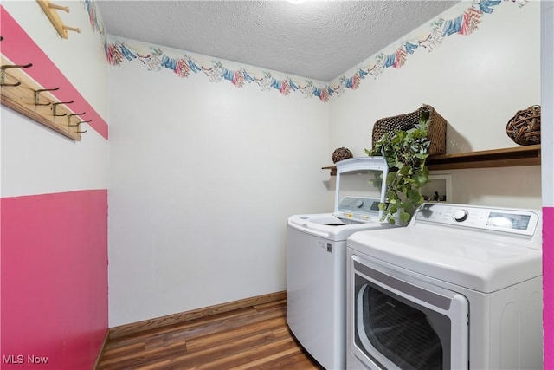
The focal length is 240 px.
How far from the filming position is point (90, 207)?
136cm

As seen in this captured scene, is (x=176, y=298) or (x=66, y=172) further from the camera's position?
(x=176, y=298)

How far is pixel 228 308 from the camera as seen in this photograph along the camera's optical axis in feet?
7.25

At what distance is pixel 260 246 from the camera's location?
7.73 feet

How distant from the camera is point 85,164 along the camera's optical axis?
127 cm

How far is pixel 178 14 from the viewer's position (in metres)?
1.62

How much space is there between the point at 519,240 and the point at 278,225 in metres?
1.74

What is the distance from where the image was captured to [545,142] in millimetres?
507

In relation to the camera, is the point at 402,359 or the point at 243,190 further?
the point at 243,190

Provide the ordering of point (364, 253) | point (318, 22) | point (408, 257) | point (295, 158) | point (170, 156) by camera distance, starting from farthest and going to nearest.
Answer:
point (295, 158)
point (170, 156)
point (318, 22)
point (364, 253)
point (408, 257)

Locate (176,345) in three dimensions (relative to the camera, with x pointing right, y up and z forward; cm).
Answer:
(-73, -116, 176)

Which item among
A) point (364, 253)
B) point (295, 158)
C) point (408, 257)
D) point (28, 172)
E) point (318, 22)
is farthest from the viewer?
point (295, 158)

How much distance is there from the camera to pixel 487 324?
2.43 feet

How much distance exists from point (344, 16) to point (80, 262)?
2.13 metres

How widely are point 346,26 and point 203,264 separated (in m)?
2.20

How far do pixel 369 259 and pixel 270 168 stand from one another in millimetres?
1457

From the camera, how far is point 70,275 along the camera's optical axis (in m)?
1.06

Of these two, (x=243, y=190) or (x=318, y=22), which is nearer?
(x=318, y=22)

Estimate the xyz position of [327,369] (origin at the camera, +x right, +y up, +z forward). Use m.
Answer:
(0.30, -1.10, 1.44)

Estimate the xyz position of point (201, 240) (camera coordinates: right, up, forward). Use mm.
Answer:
(-663, -485, 2121)

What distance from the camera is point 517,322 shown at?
0.82 m

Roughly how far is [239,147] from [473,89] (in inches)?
69.0

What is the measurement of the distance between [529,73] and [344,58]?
4.28 feet
